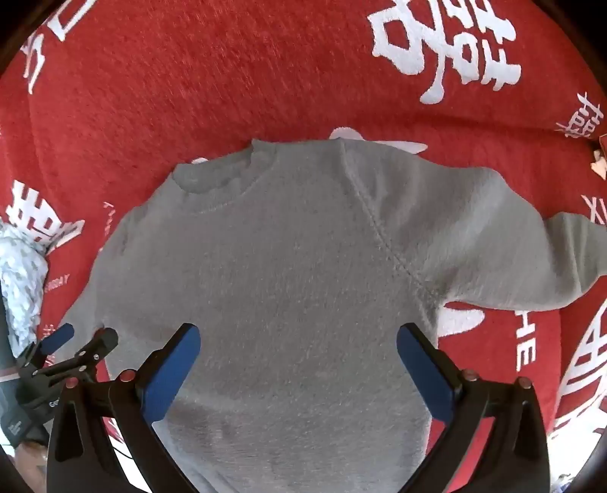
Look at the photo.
Query: From the camera's point of view, is the point at (x=165, y=399) more than 0.041m away?
A) No B) Yes
Result: B)
Query: Can you tell how far the point at (x=252, y=216) is from the camera?
A) 0.479m B) 0.239m C) 1.927m D) 0.961m
Result: B)
Query: What's the camera's distance to the point at (x=301, y=371)?
A) 0.369m B) 0.179m
Result: B)
Query: For this image, is the point at (x=441, y=294) less than 0.3m away from the camera?
A) No B) Yes
Result: B)
Query: please estimate depth for the point at (x=479, y=211)
A) 0.153m B) 0.288m
Result: A)
Query: how far away is the point at (x=272, y=219) from the camera in this shot
A) 0.138m B) 0.230m
Result: B)
Query: I'd like the distance from the camera to the point at (x=249, y=357).
A) 0.375m B) 0.198m C) 0.708m D) 1.337m
Result: B)
